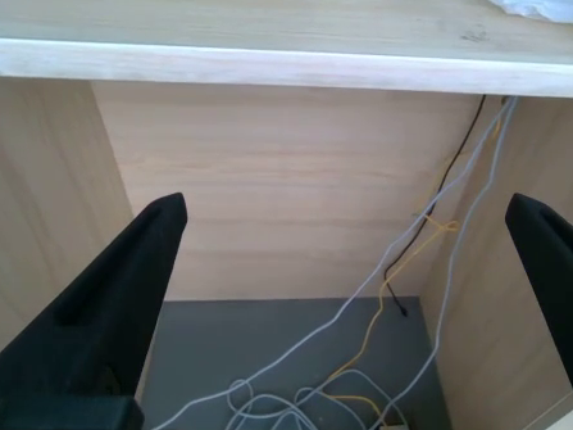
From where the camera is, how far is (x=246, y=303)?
119.5 cm

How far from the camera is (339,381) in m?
1.059

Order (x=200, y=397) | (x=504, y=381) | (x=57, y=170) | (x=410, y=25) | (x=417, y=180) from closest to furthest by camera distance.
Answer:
(x=410, y=25)
(x=57, y=170)
(x=504, y=381)
(x=417, y=180)
(x=200, y=397)

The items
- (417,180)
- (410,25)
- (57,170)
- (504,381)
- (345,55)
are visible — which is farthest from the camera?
(417,180)

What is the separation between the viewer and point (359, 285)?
118.2cm

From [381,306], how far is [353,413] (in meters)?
0.307

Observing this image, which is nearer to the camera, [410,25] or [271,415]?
[410,25]

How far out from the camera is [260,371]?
1.075m

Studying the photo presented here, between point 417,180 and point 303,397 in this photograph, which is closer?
point 417,180

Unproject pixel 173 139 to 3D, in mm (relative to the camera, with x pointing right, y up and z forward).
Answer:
(-219, 146, 838)

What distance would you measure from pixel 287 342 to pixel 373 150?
1.870 ft

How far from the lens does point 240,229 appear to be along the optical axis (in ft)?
3.335

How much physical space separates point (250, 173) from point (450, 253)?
52.1cm

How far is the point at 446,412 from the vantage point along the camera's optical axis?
39.88 inches

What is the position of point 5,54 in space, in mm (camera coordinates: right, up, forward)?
(-119, 68, 188)

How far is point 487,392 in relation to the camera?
0.829m

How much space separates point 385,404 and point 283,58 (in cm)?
102.6

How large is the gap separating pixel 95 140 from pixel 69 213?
156 millimetres

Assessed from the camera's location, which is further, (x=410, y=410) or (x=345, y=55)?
(x=410, y=410)

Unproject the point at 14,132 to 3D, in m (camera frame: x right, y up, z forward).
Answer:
(-0.343, 0.103, 0.557)

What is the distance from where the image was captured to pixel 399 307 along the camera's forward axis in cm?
118.6

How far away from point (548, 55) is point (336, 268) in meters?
0.956

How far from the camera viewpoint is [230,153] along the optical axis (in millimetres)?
862
